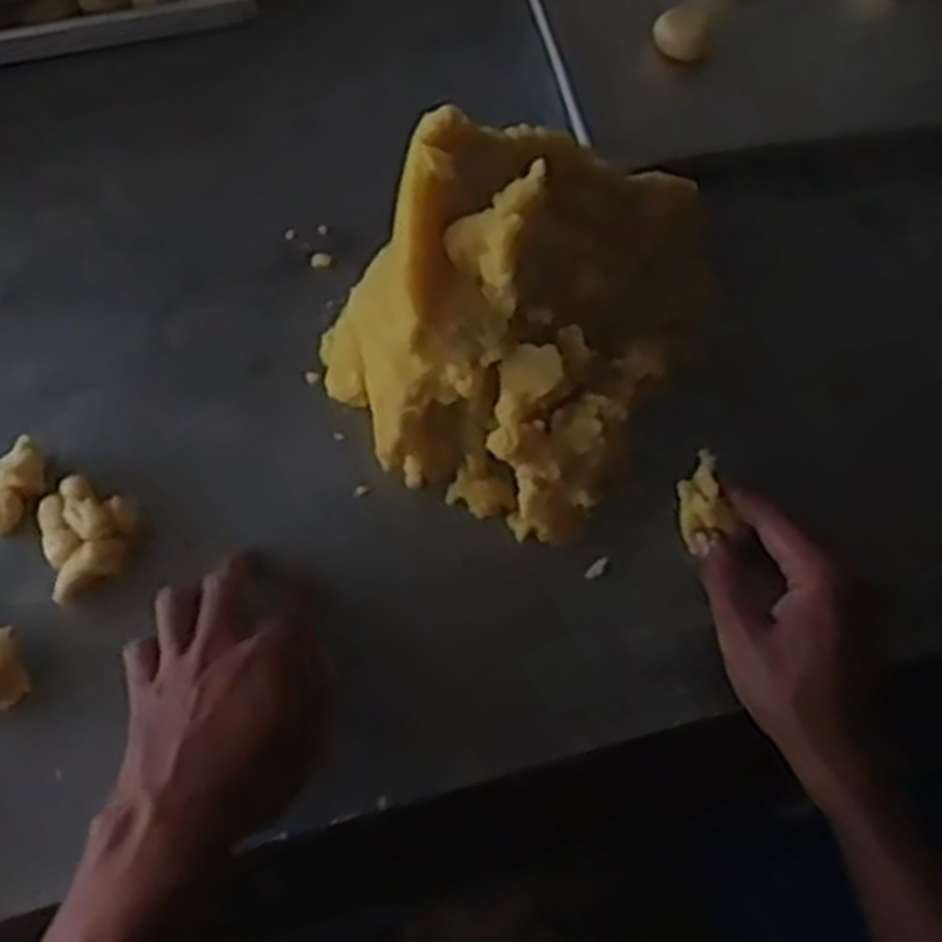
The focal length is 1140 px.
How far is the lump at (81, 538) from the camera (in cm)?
59.9
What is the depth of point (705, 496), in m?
0.566
